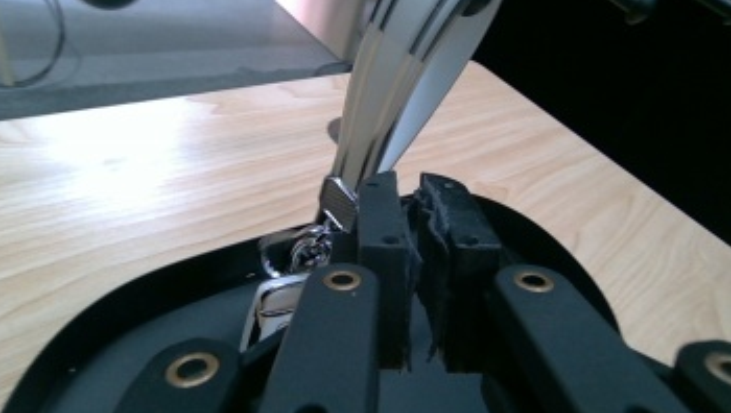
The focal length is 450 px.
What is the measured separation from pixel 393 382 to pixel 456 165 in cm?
20.8

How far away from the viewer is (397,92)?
0.363 ft

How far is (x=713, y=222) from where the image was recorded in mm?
1041

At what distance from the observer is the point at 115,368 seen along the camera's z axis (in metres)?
0.188

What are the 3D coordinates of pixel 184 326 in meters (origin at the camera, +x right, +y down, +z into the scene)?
(-0.084, 0.056, 0.209)

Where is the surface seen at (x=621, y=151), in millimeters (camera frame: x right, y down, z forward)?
(658, -142, 1161)

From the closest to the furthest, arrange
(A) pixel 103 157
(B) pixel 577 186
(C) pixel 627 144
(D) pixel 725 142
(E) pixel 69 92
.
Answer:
(A) pixel 103 157 → (B) pixel 577 186 → (D) pixel 725 142 → (C) pixel 627 144 → (E) pixel 69 92

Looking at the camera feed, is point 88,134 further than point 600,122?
No

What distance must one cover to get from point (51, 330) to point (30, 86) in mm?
1409

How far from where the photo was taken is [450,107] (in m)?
0.453

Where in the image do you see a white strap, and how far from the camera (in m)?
[412, 69], 0.107 m

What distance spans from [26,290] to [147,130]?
0.134m

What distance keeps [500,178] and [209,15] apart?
6.097 ft

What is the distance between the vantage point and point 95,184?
0.259m

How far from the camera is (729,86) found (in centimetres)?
96.8

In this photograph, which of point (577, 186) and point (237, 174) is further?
point (577, 186)

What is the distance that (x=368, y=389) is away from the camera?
54 mm

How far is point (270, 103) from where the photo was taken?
36.8 cm
